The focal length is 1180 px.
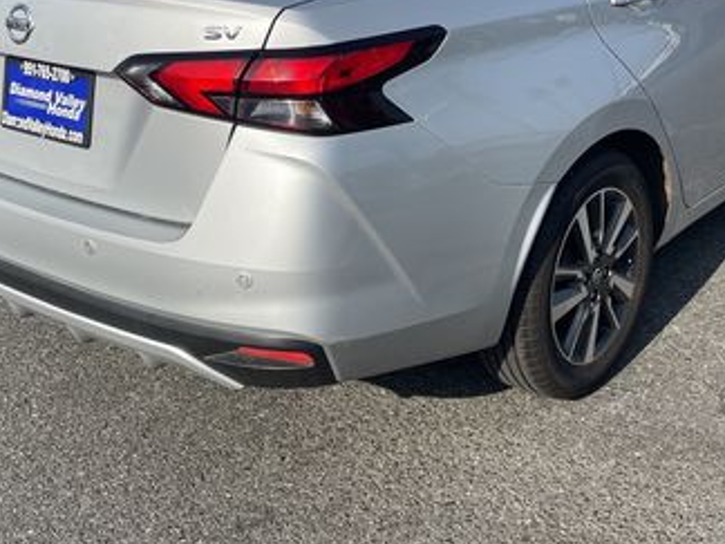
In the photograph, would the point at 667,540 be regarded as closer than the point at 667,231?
Yes

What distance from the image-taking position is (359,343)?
2.66m

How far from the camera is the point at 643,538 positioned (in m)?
2.79

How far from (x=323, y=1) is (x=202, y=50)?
11.0 inches

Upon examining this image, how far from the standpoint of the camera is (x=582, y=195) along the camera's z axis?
308 cm

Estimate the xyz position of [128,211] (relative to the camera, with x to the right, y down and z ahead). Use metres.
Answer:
(-0.54, -0.14, 2.73)

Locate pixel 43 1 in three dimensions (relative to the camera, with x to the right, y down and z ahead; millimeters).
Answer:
(-757, -644, 2801)

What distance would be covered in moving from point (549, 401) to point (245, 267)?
47.0 inches

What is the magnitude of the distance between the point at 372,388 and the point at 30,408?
0.97 meters

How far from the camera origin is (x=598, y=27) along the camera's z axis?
10.0 ft

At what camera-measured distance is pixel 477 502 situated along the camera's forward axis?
2.96m

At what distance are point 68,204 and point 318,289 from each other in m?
0.70

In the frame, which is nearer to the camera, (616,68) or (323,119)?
(323,119)

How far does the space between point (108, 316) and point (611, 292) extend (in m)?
1.45

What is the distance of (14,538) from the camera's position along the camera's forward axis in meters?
2.88

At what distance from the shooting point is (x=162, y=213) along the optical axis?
2664mm

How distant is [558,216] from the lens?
3001 millimetres

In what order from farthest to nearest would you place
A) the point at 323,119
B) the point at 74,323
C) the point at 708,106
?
the point at 708,106, the point at 74,323, the point at 323,119

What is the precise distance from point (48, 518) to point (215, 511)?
0.40m

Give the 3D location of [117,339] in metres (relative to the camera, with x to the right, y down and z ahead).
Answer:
(-0.58, 0.16, 2.83)

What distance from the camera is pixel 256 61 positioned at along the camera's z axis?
2446 mm

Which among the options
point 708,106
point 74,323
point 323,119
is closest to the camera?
point 323,119
